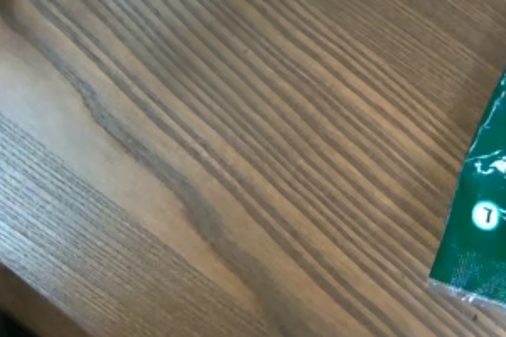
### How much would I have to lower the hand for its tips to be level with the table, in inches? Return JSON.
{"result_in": 8.0}

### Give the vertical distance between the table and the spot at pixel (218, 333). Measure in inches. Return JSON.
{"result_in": 0.0}

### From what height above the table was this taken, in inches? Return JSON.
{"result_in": 11.8}

